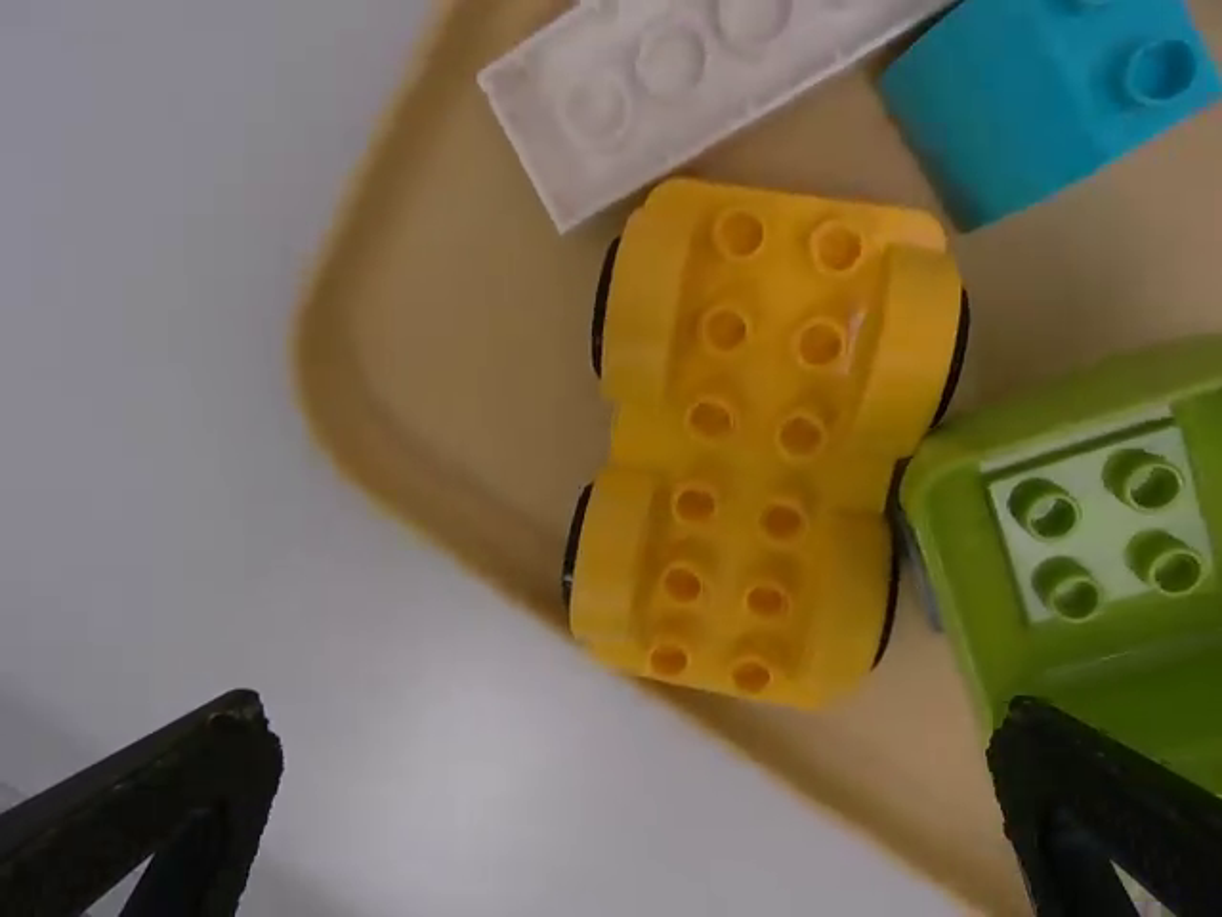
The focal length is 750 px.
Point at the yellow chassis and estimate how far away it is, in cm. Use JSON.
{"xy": [755, 449], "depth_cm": 13.5}
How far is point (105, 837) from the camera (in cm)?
6.6
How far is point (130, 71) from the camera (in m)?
0.159
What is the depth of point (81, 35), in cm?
15.9
